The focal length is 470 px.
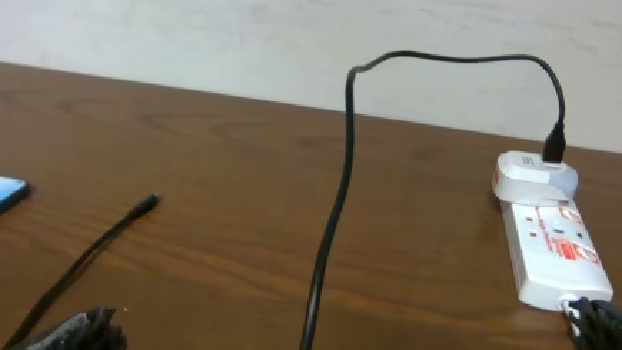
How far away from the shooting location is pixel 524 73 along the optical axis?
548 millimetres

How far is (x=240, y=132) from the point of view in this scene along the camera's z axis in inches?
21.57

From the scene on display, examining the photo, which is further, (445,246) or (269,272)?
(445,246)

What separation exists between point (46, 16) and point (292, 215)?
1.630 feet

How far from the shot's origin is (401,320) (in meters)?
0.31

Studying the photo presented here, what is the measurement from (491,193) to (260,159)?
9.33 inches

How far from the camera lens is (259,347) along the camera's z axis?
0.29 metres

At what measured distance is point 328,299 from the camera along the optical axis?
324 mm

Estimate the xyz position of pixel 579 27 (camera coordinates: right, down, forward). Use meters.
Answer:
(0.306, -0.168, 0.511)

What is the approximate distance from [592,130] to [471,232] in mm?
290

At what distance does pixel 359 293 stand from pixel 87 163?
0.31m

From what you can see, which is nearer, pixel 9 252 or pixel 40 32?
pixel 9 252

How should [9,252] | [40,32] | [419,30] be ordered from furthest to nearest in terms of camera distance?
[40,32], [419,30], [9,252]

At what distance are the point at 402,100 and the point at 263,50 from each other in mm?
191

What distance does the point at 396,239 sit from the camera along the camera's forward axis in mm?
384

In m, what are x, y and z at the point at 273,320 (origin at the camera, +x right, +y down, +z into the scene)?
(-0.024, 0.096, 0.306)

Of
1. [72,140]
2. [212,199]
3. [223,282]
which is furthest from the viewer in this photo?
[72,140]

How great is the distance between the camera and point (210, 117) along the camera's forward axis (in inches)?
22.68

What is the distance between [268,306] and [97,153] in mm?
281

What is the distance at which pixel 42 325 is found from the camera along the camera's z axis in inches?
11.74

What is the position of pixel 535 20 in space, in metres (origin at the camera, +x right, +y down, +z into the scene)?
(0.257, -0.177, 0.518)

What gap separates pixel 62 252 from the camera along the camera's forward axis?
35.9 cm

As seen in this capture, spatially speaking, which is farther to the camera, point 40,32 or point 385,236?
point 40,32
